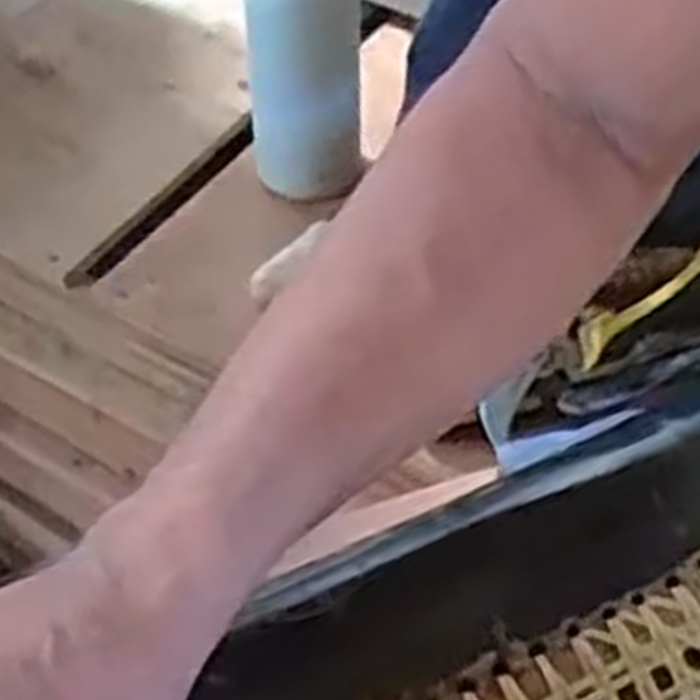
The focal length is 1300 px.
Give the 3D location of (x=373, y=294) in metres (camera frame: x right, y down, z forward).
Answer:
(0.007, -0.016, 0.380)

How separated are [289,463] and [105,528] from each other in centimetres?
5.4

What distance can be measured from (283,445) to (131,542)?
0.164ft

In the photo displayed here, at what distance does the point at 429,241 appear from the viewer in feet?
1.267

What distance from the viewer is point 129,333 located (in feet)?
2.507

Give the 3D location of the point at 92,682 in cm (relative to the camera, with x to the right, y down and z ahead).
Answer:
(-6.6, 8.5, 33.0)

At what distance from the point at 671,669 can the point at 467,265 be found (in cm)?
13.6

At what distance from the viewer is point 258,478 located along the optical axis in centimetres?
35.9

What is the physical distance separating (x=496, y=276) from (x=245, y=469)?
0.101 meters

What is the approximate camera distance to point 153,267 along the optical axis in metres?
0.768

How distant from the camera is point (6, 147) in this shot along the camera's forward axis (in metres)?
0.846

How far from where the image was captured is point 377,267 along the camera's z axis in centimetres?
38.4

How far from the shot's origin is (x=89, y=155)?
2.795 feet

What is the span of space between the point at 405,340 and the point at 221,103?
535 millimetres

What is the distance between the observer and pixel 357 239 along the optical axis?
0.393 metres

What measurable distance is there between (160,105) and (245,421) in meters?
0.557

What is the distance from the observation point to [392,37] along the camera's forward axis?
884mm

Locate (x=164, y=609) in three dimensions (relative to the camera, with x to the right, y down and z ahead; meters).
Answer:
(-0.049, 0.068, 0.341)
